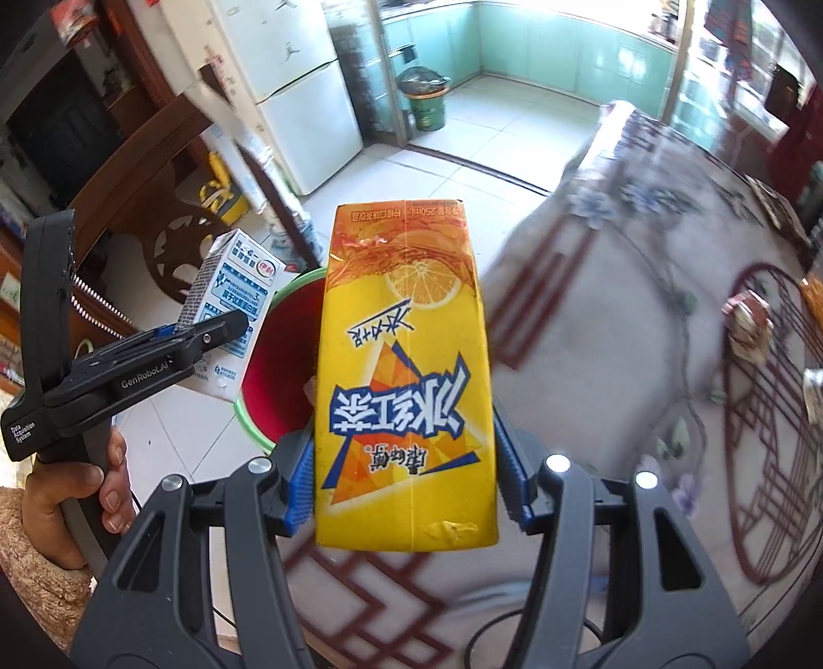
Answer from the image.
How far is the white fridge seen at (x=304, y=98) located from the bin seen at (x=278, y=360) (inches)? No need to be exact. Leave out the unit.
53
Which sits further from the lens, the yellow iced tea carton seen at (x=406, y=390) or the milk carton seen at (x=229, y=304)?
milk carton
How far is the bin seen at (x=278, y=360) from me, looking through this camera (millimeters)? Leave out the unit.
430
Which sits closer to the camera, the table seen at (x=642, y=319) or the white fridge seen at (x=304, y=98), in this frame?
table
